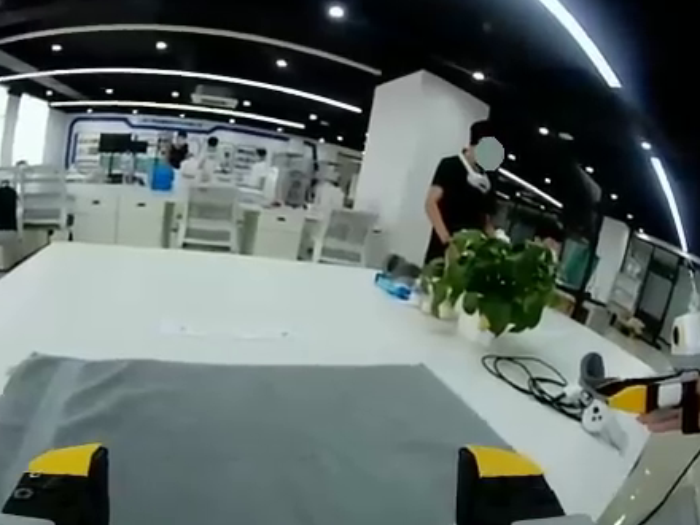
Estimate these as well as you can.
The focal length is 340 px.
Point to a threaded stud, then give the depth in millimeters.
No threaded stud in view.
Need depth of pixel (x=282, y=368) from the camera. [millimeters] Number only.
519
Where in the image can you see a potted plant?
(x=497, y=280)
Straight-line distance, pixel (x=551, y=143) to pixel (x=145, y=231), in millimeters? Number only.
5034
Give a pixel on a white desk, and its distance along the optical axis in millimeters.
(x=277, y=309), 754 millimetres
